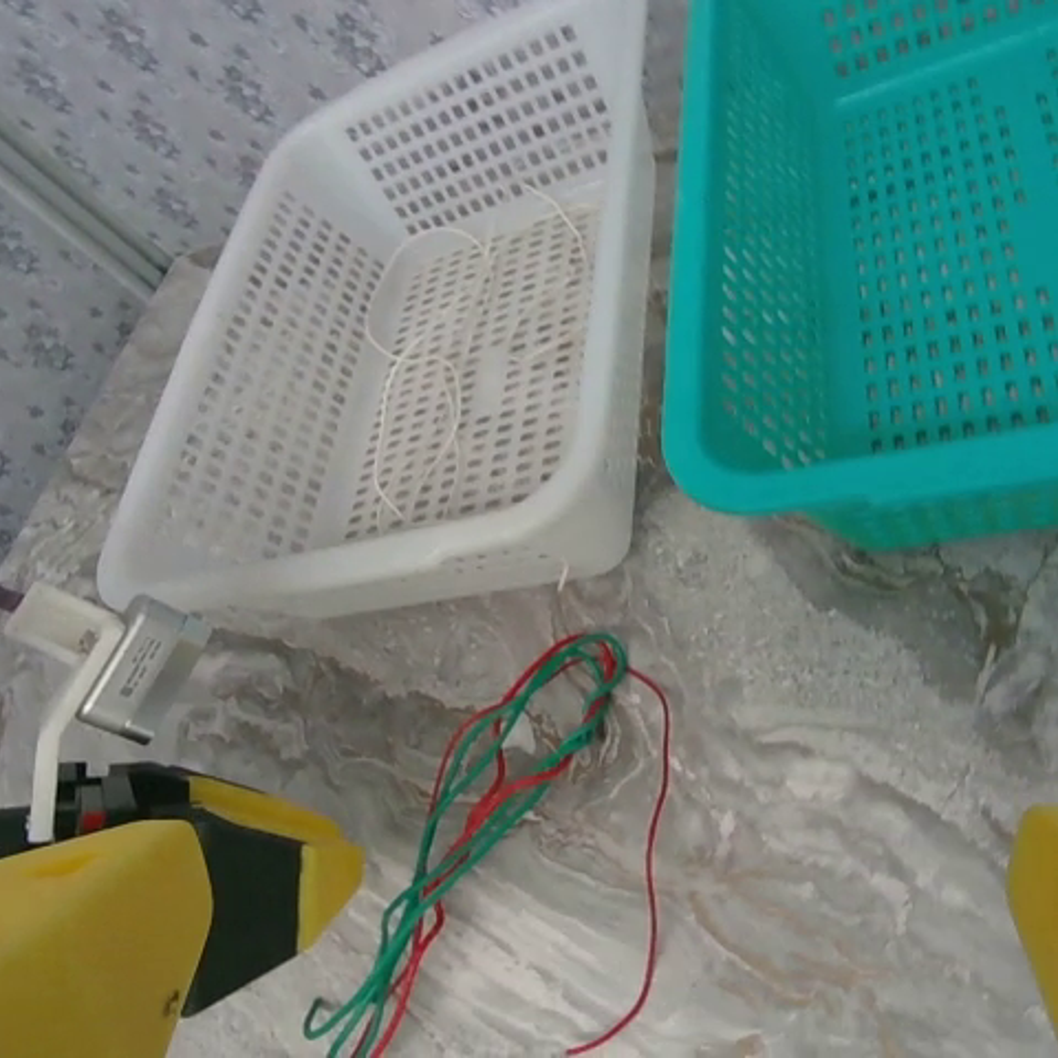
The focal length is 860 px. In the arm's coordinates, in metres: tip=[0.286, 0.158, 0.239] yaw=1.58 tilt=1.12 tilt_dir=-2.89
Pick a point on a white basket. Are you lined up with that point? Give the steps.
White basket: at (254, 508)
Spot straight below the gripper: (949, 1028)
Offset right in the image ~ -0.286 m
Offset up in the image ~ 0.255 m
Image right, in the arm's axes = (cos(yaw), sin(yaw)) = (cos(1.58), sin(1.58)) = (-0.009, 1.000)
Image up, in the arm's axes = (-sin(yaw), cos(yaw)) = (-1.000, -0.009)
Move = offset right * image right + offset up * image up = -0.286 * (-0.009, 1.000) + 0.255 * (-1.000, -0.009) = (-0.252, -0.288) m
New position = tip + move = (0.286, 0.158) + (-0.252, -0.288) = (0.034, -0.130) m
Length of the move = sqrt((-0.252)**2 + (-0.288)**2) = 0.383 m
Lined up (within 0.02 m)? 0.383 >= 0.02, so no
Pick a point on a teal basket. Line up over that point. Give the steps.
Teal basket: at (988, 247)
Spot straight below the gripper: (949, 1028)
Offset right in the image ~ 0.092 m
Offset up in the image ~ 0.294 m
Image right, in the arm's axes = (cos(yaw), sin(yaw)) = (cos(1.58), sin(1.58)) = (-0.009, 1.000)
Image up, in the arm's axes = (-sin(yaw), cos(yaw)) = (-1.000, -0.009)
Move = offset right * image right + offset up * image up = 0.092 * (-0.009, 1.000) + 0.294 * (-1.000, -0.009) = (-0.295, 0.089) m
New position = tip + move = (0.286, 0.158) + (-0.295, 0.089) = (-0.009, 0.247) m
Length of the move = sqrt((-0.295)**2 + 0.089**2) = 0.308 m
Lined up before the move (within 0.02 m)? 0.308 >= 0.02, so no
